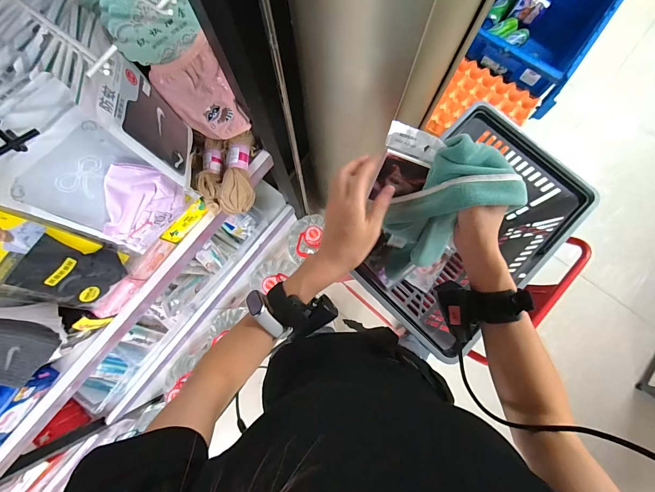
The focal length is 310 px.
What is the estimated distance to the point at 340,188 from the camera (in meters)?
0.37

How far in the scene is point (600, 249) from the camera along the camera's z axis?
4.881ft

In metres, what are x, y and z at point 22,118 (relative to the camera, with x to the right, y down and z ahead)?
(-0.318, -0.133, 0.326)

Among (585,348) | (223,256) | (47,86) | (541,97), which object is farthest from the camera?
(585,348)

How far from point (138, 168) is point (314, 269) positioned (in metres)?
0.31

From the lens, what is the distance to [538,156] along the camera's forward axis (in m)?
0.59

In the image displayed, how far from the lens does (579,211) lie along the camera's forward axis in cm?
55.4

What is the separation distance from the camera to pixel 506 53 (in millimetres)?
1021

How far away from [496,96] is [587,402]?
122.1 cm

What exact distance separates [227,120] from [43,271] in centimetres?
36.7

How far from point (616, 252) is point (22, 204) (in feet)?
6.71

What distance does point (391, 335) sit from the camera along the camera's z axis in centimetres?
44.5

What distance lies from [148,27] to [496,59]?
1.09m

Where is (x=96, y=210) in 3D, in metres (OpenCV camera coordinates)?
(-0.338, -0.052, 0.458)

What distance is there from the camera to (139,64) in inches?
17.29

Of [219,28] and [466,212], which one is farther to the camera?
[219,28]

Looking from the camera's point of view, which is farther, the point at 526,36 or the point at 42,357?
the point at 526,36

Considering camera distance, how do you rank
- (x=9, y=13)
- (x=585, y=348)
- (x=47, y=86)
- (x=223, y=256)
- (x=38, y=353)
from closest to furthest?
(x=47, y=86) → (x=9, y=13) → (x=38, y=353) → (x=223, y=256) → (x=585, y=348)

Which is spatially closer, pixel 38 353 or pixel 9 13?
pixel 9 13

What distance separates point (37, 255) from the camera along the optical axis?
16.53 inches

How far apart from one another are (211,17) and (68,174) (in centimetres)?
26.1

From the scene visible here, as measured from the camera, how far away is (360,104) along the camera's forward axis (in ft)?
2.41

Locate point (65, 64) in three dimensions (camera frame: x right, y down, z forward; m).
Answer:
(-0.291, -0.201, 0.346)
